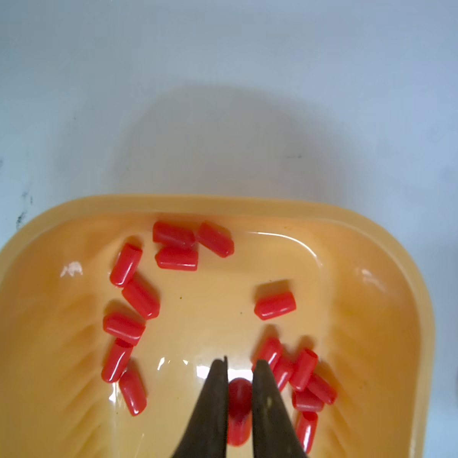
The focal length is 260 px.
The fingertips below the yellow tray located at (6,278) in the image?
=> yes
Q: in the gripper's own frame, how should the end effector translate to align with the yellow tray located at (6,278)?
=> 3.3 inches to the left and 1.3 inches up
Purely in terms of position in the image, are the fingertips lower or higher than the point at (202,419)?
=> higher
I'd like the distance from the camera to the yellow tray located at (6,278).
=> ~3.5 inches
